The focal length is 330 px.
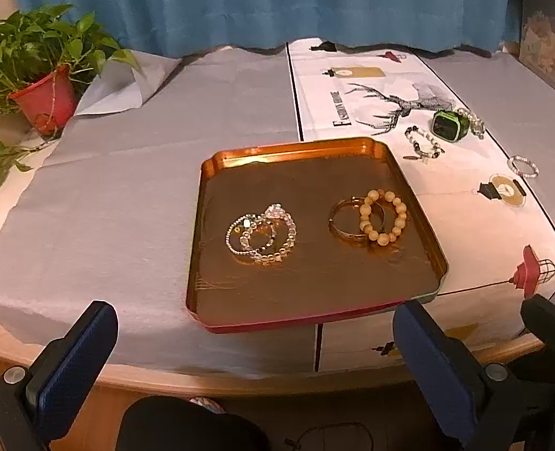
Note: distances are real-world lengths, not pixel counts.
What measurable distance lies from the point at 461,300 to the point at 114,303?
36.8cm

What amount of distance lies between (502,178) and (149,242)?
1.584 feet

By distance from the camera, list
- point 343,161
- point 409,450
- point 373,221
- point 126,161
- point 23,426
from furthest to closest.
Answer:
point 409,450 → point 126,161 → point 343,161 → point 373,221 → point 23,426

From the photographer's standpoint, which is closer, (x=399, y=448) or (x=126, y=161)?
(x=126, y=161)

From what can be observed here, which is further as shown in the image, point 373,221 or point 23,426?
point 373,221

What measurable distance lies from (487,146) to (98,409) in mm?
1103

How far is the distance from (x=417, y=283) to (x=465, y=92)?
48.2 centimetres

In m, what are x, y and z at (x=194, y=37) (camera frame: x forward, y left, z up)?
(0.704, 0.200, 0.466)

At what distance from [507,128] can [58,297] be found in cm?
73.9

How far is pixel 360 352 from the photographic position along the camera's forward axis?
36.4 centimetres

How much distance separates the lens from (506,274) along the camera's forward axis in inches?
11.58

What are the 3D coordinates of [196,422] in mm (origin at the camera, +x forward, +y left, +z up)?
(260, 71, -183)

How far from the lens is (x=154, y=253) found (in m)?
0.362

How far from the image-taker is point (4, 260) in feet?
1.224

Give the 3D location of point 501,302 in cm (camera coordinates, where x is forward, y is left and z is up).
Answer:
(30.5, -25.6, -9.0)

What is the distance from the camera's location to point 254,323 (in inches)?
11.11

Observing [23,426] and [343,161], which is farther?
[343,161]

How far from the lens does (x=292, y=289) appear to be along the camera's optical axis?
0.318 metres

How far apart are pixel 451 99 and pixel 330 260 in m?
0.445

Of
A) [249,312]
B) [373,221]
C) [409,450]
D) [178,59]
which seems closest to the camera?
[249,312]

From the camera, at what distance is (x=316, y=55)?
2.362 feet

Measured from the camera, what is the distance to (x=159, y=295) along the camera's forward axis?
32.5 centimetres

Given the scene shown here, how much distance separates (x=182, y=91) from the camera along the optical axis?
65.6 cm
